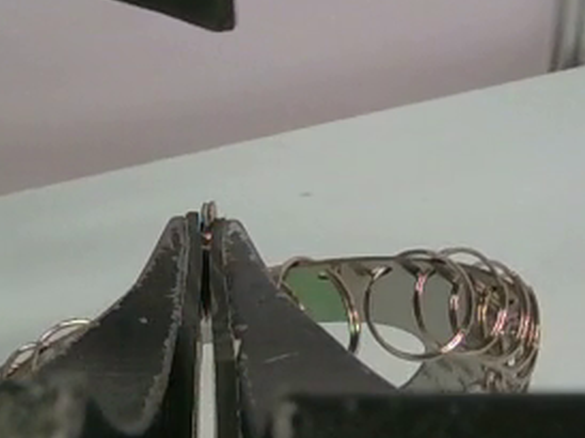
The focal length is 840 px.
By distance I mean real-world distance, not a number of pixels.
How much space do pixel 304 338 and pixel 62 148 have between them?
2.385 feet

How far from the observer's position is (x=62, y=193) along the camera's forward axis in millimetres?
736

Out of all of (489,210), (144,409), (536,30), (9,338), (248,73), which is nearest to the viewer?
(144,409)

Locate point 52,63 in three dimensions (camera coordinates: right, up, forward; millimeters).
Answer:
(-218, 141, 731)

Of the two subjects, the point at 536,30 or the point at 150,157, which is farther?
the point at 536,30

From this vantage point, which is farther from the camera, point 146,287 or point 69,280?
point 69,280

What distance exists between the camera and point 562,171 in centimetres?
73.4

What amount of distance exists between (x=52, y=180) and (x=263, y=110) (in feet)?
0.72

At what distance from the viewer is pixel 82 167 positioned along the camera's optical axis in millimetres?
800

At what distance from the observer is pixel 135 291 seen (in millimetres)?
107

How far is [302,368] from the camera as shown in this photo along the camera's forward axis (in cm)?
8.4

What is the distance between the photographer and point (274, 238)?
2.209ft

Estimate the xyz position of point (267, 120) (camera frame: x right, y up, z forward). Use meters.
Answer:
(-0.026, 0.100, 0.842)

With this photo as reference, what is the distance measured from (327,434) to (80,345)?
0.199ft

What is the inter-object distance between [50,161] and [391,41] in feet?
1.17

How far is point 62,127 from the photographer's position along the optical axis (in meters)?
0.77

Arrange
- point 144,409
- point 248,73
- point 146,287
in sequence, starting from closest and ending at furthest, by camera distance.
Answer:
point 144,409 < point 146,287 < point 248,73

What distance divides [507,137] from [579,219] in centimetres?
12.4

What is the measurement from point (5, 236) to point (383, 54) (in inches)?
16.10

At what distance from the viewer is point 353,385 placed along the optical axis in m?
0.08

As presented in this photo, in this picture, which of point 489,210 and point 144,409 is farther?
point 489,210

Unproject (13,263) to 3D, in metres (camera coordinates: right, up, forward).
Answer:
(-0.225, -0.036, 0.663)

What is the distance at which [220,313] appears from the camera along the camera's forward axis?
10.1cm
